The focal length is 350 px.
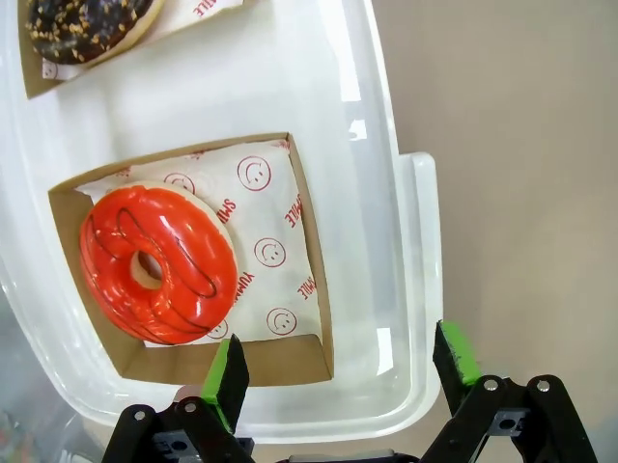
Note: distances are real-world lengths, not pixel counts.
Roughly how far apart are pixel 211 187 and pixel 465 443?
6.14 inches

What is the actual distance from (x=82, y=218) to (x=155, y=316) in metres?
0.076

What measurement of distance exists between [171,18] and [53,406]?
0.357 metres

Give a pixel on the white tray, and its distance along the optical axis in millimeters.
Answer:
(381, 242), 177 millimeters

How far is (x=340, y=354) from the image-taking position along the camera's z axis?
20.2cm

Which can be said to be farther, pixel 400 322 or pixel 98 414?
pixel 98 414

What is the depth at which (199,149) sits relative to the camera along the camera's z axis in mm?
154

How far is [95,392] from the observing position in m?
0.243

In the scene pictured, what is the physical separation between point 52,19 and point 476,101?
0.736 ft

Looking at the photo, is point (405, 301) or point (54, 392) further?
point (54, 392)

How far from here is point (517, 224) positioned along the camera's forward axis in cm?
18.2

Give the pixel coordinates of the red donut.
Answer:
(159,265)

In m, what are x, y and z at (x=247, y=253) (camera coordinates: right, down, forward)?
(-0.032, 0.009, 0.185)

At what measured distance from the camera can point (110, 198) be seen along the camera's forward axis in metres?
0.153

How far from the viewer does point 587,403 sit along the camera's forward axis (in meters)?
0.234

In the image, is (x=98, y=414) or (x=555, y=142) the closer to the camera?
(x=555, y=142)

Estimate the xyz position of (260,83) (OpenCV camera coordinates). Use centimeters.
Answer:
(-2.3, -7.3, 15.6)

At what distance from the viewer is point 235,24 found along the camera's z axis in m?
0.147

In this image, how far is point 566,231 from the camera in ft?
0.594
